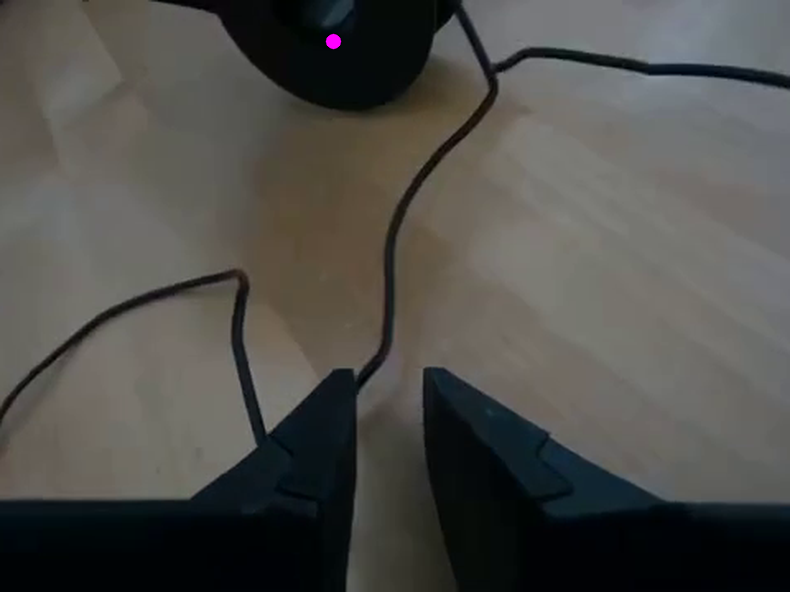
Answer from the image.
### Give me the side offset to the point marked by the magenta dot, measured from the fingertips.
left 0.5 in

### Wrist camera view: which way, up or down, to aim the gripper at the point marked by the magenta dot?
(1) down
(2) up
(2) up

